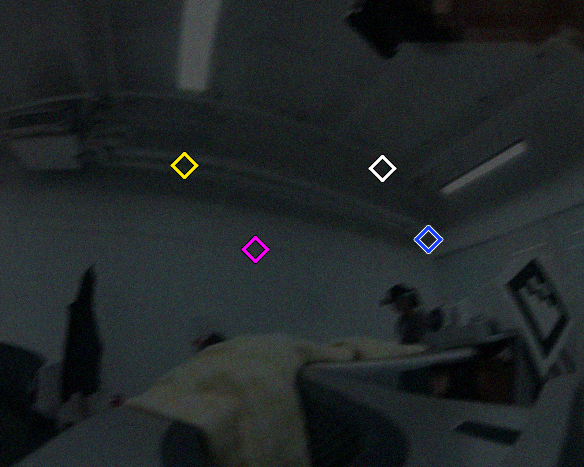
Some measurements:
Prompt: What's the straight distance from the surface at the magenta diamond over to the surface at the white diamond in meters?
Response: 2.51

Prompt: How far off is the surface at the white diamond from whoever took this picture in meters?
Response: 3.23

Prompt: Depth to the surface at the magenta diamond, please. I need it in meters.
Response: 2.20

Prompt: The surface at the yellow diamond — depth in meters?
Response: 1.79

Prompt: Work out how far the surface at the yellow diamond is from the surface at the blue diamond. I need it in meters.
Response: 4.08

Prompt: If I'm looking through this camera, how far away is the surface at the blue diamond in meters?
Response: 3.49

